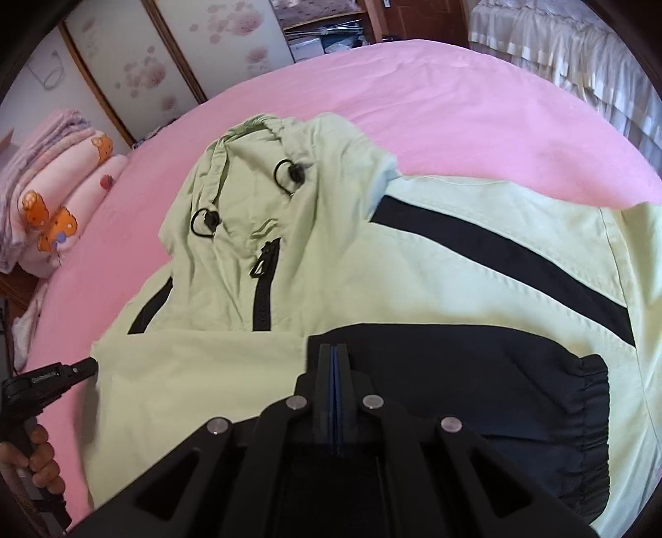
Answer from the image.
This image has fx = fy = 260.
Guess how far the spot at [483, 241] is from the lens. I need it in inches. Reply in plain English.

Looking through the camera, the spot at [483, 241] is about 5.4 in away.

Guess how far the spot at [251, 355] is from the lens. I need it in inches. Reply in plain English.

Looking through the camera, the spot at [251, 355] is about 5.2 in away.

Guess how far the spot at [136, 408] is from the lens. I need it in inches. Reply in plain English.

Looking through the camera, the spot at [136, 408] is about 4.9 in away.

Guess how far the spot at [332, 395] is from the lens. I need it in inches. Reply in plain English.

Looking through the camera, the spot at [332, 395] is about 3.2 in away.

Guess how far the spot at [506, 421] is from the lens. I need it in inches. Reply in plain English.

Looking through the camera, the spot at [506, 421] is about 3.2 in away.

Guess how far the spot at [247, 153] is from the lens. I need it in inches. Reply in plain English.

Looking through the camera, the spot at [247, 153] is about 9.7 in away.

